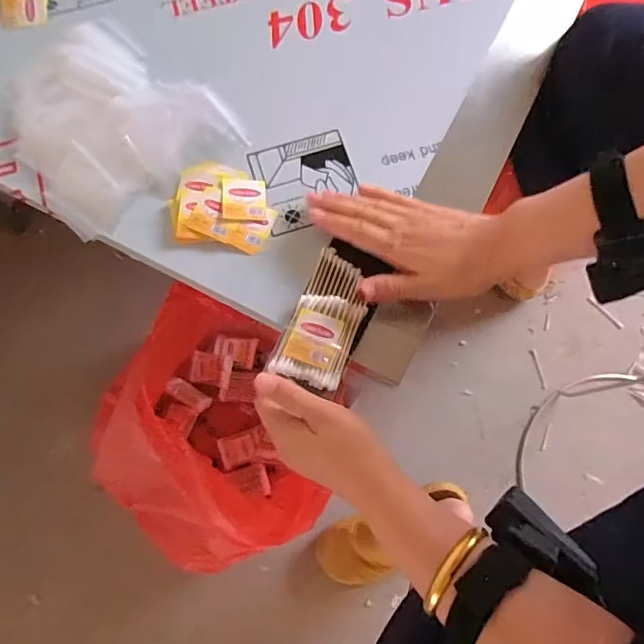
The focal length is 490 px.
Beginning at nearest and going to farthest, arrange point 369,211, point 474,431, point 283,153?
point 369,211 < point 283,153 < point 474,431

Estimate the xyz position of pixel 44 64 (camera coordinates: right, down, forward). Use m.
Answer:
(-0.274, -0.254, 0.486)

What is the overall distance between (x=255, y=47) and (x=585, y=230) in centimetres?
37.4

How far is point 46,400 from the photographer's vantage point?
921 millimetres

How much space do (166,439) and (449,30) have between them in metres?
0.570

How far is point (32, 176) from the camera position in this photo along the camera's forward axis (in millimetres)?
464

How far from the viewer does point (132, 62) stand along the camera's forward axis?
49.6cm

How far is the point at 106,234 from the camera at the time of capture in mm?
452

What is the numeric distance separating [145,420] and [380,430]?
1.289ft

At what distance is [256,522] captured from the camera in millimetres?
589

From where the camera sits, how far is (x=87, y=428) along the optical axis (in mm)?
935

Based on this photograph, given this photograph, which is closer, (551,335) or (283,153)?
(283,153)

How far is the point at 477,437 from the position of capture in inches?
33.21

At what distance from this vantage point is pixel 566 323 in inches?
35.45

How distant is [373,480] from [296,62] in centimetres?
41.9

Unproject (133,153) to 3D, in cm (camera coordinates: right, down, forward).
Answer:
(-17.5, -15.7, 45.9)

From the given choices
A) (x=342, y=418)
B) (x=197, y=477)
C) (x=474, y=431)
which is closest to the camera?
(x=342, y=418)

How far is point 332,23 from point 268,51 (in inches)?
2.88

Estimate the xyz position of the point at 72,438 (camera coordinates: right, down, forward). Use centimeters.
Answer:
(-46.8, 21.8, 92.3)

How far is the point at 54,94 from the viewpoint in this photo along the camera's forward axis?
0.477 m

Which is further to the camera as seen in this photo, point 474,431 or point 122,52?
point 474,431

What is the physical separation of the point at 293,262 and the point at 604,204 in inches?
10.04

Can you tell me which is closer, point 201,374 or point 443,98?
point 443,98
